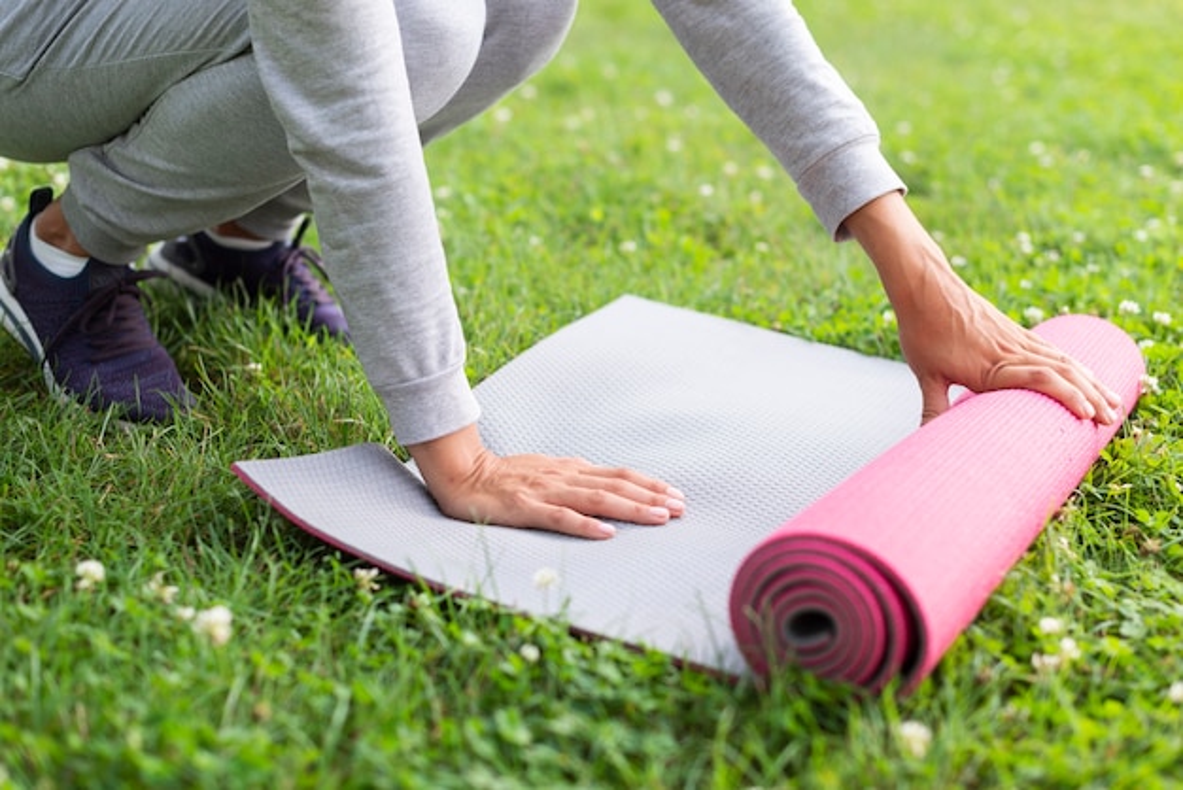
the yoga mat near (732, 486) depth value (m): 1.56
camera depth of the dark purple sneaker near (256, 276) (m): 1.89
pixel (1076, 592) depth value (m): 1.42
